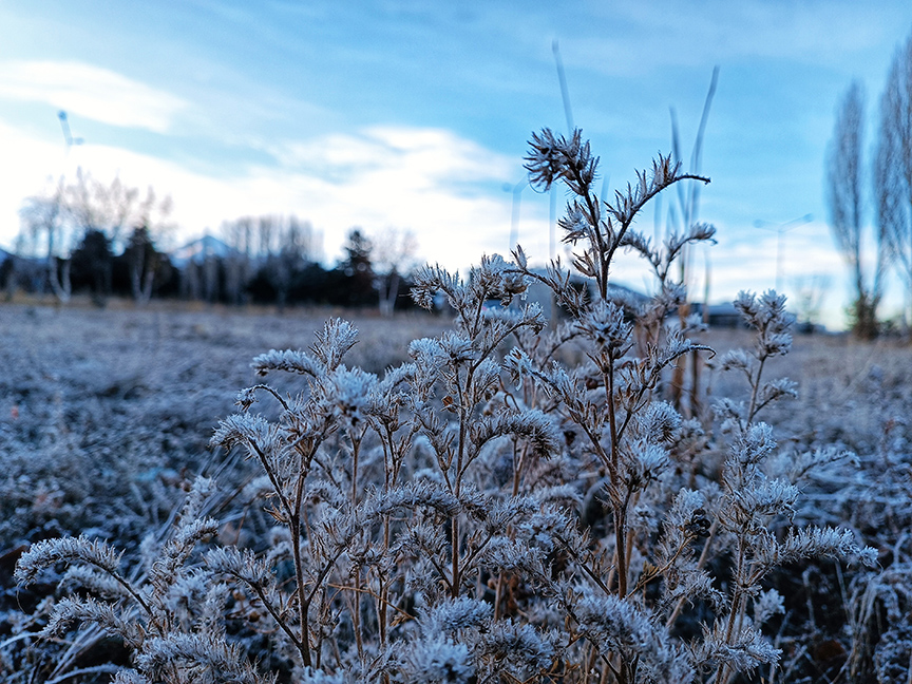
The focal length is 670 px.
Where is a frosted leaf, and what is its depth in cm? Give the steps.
Pixel: (64, 554)
Endpoints: (16, 563), (120, 553)
Span in pixels = √((120 - 16)² + (563 - 553)²) = 104 px
Real span ≈ 5.0 cm
Depth = focal length · real span / span in pixels = 670 · 5.0 / 104 = 32.2 cm
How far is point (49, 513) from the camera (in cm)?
38.7
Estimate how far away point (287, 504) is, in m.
0.31
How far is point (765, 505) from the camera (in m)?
0.31
